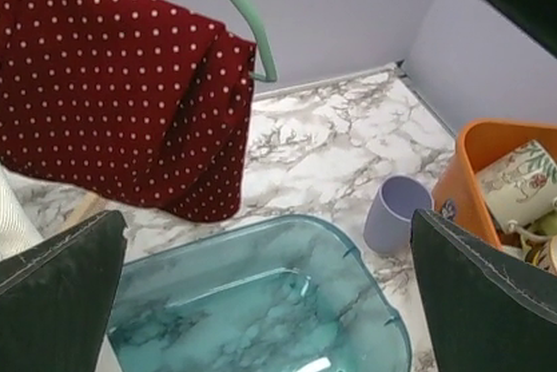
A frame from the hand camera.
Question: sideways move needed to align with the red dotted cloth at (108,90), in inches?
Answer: Left 4.6 in

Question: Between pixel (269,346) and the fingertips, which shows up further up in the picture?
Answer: The fingertips

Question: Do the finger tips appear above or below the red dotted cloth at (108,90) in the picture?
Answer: Below

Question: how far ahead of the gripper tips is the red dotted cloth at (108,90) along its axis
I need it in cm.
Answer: 19.1 cm

